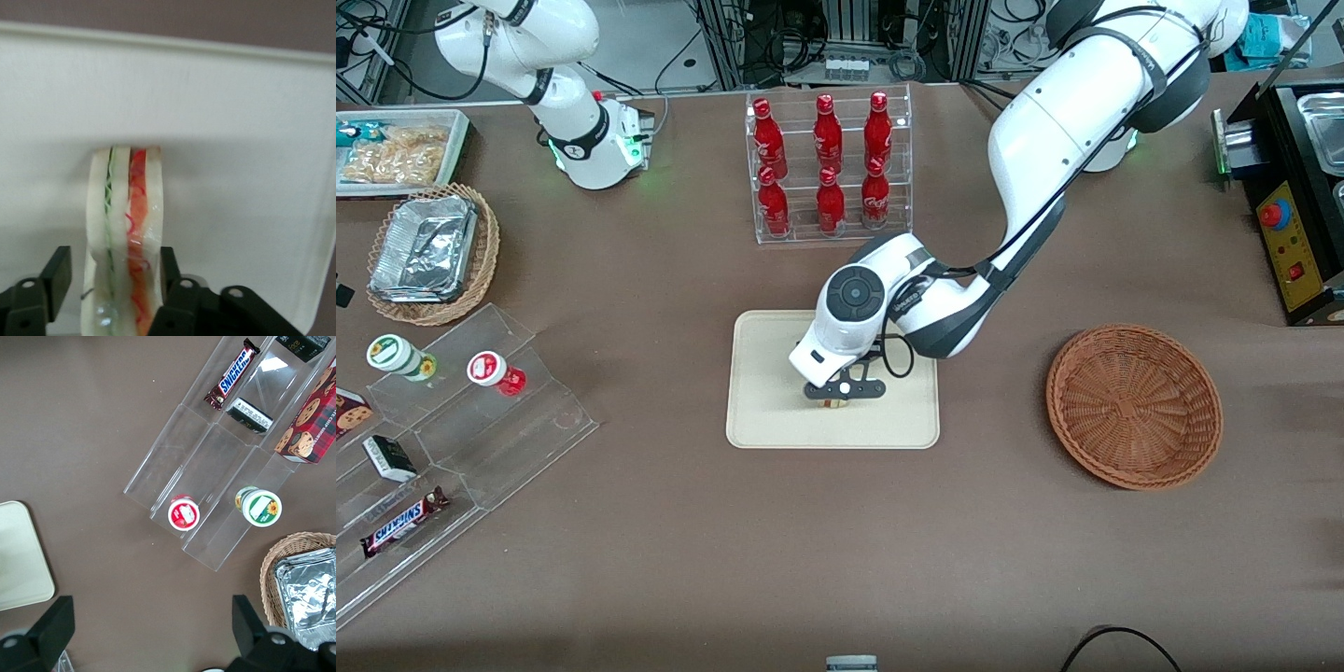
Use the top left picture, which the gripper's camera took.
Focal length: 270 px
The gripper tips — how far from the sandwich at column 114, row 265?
roughly 0.5 centimeters

